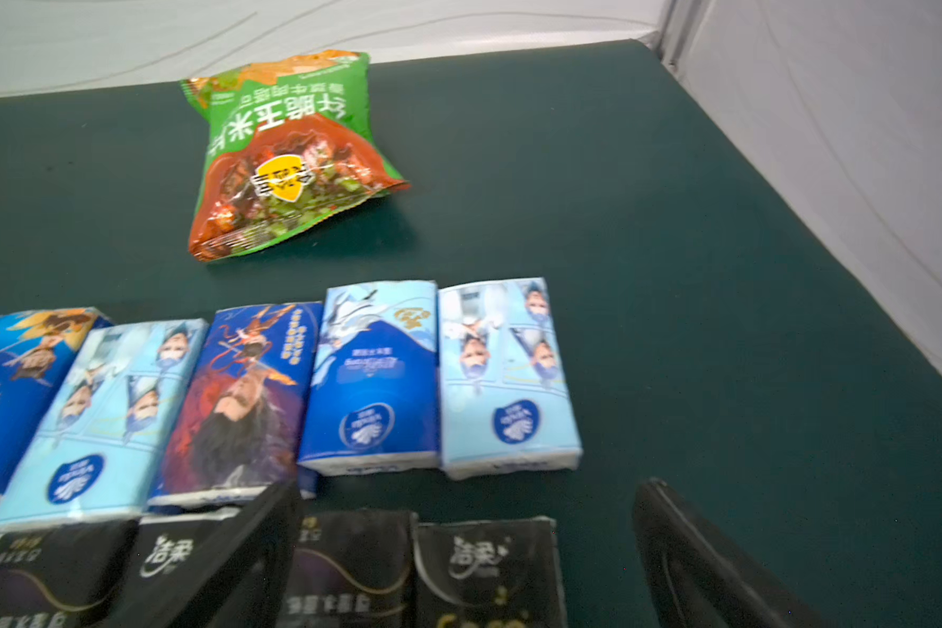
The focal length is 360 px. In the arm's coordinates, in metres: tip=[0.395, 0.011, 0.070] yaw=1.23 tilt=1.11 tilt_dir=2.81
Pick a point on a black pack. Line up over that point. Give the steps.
Black pack: pixel (488, 573)
Spot straight below the gripper: (457, 527)
Offset right in the picture ≈ 0.010 m
Offset up in the picture ≈ -0.012 m
Picture right, in the arm's axes = (cos(yaw), sin(yaw)) = (cos(1.23), sin(1.23)) = (0.334, 0.942)
Picture up, in the arm's axes = (-sin(yaw), cos(yaw)) = (-0.942, 0.334)
Move = offset right · picture right + offset up · picture up = 0.010 · (0.334, 0.942) + (-0.012) · (-0.942, 0.334) = (0.015, 0.005) m
Goal = tip + move = (0.395, 0.011) + (0.015, 0.005) = (0.410, 0.016) m
Length of the move = √(0.015² + 0.005²) = 0.016 m
Lined up before moving (within 0.02 m)? 0.016 < 0.02, so yes
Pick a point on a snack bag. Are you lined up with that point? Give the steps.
Snack bag: pixel (294, 162)
Spot straight below the gripper: (457, 527)
Offset right in the picture ≈ -0.096 m
Offset up in the picture ≈ 0.171 m
Picture right, in the arm's axes = (cos(yaw), sin(yaw)) = (cos(1.23), sin(1.23)) = (0.334, 0.942)
Picture up, in the arm's axes = (-sin(yaw), cos(yaw)) = (-0.942, 0.334)
Move = offset right · picture right + offset up · picture up = -0.096 · (0.334, 0.942) + 0.171 · (-0.942, 0.334) = (-0.193, -0.033) m
Goal = tip + move = (0.395, 0.011) + (-0.193, -0.033) = (0.202, -0.022) m
Length of the move = √((-0.193)² + (-0.033)²) = 0.196 m
Lined up (within 0.02 m)? 0.196 ≥ 0.02, so no
